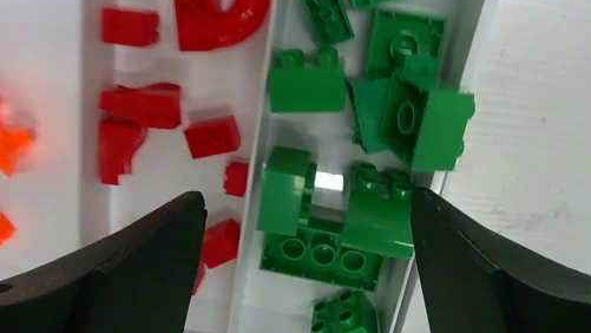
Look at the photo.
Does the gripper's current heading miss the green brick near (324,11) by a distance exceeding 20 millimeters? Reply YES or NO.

NO

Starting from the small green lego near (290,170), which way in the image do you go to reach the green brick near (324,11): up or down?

up

